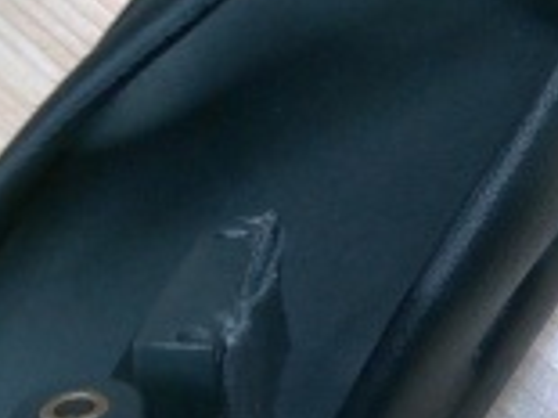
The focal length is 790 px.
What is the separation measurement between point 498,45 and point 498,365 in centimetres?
7.1

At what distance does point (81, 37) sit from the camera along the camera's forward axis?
20.8cm

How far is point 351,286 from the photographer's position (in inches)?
5.85

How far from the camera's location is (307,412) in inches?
5.30

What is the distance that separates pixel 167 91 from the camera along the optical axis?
0.578 ft

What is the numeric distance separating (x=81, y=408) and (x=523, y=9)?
13.0cm

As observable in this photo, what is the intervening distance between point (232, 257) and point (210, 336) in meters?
0.016

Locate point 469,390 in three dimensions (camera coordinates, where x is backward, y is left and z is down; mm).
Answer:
(-120, -30, 29)

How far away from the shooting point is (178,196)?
0.168 metres

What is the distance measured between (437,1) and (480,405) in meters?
0.088

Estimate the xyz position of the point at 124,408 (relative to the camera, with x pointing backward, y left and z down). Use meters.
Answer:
(-0.071, 0.013, 0.018)

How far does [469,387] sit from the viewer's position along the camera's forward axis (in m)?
0.120

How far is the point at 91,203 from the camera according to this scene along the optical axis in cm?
17.0

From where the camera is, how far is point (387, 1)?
17.4 cm

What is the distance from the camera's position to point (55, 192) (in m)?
0.173

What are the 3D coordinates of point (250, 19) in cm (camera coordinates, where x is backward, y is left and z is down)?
(-17.9, 0.6, -4.2)

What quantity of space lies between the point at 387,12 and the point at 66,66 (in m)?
0.083

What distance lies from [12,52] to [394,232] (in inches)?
4.64
